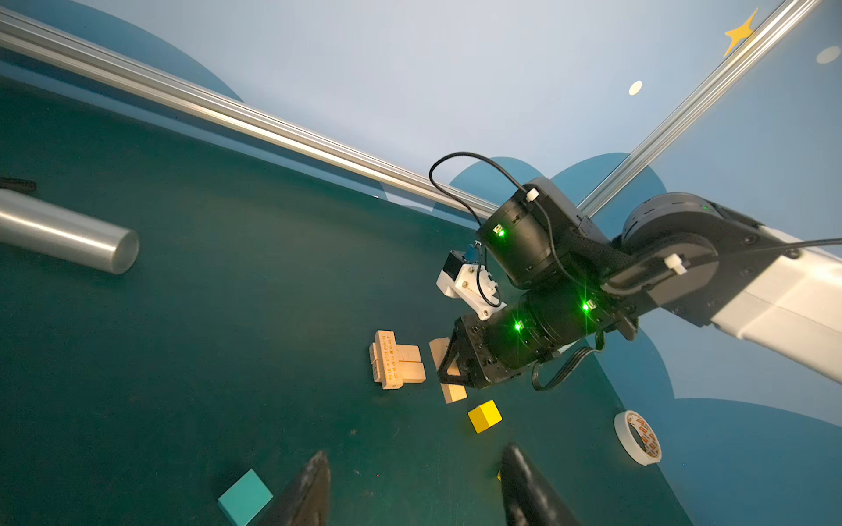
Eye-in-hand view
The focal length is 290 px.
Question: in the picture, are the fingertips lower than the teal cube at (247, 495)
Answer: no

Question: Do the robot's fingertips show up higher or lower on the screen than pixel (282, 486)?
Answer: higher

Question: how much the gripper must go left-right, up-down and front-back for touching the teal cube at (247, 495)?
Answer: left 0.138 m; down 0.165 m; forward 0.089 m

